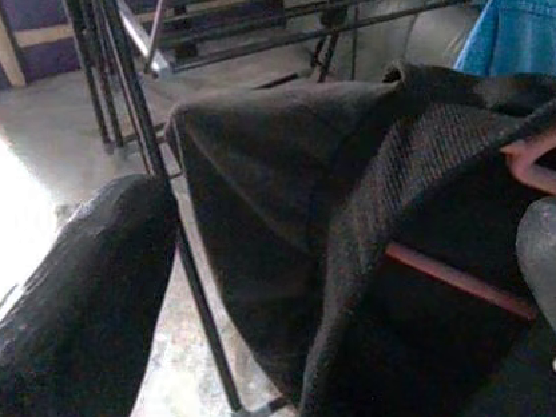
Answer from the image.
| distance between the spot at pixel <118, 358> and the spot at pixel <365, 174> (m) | 0.117 |
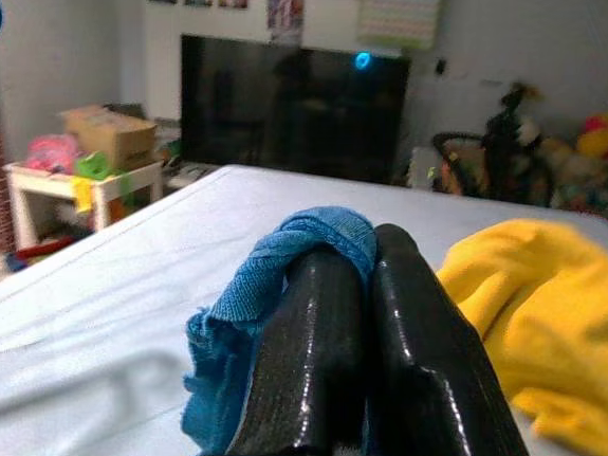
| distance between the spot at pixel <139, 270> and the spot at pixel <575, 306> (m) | 0.369 |
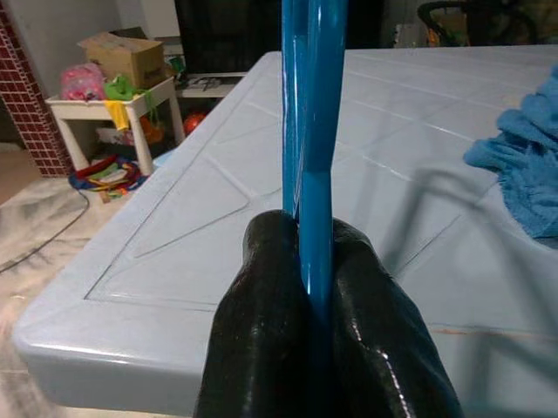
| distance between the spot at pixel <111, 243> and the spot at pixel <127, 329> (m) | 0.071 |
